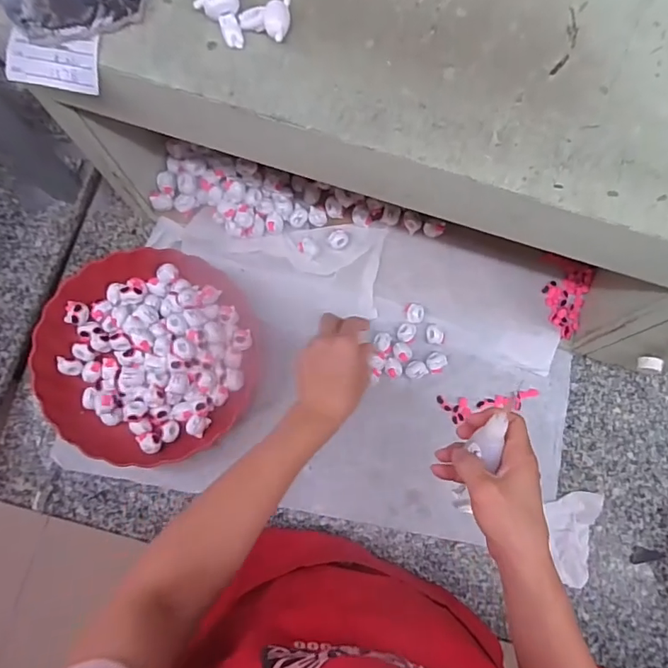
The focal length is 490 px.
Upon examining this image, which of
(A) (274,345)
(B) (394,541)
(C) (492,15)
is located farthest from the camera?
(A) (274,345)

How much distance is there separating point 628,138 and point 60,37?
40.3cm

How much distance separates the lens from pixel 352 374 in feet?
1.572

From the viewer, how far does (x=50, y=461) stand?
0.592m

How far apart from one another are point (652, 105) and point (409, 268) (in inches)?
12.14

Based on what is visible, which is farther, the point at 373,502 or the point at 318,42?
the point at 373,502

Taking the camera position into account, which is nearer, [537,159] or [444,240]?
[537,159]

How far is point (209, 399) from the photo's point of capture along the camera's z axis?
22.83 inches

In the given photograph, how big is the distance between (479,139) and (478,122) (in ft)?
0.042

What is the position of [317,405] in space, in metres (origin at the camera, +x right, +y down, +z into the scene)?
(-0.014, 0.068, 0.446)

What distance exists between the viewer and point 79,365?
59.6 centimetres

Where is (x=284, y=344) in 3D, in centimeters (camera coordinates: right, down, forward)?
(-6.0, 1.7, 62.4)

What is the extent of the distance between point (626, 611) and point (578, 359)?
0.310 m

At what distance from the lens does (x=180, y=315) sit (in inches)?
23.44

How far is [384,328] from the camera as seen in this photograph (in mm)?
619

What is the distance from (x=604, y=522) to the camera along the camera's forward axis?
0.559 m

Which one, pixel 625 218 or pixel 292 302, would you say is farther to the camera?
pixel 292 302

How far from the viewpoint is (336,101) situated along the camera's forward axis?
0.365 m

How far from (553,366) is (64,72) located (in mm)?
566

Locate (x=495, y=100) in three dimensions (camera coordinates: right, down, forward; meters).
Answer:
(0.118, -0.165, 0.363)

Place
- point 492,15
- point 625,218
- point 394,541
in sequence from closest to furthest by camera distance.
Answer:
point 625,218 < point 492,15 < point 394,541

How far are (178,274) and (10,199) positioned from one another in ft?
0.790

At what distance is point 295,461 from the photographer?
1.408 ft
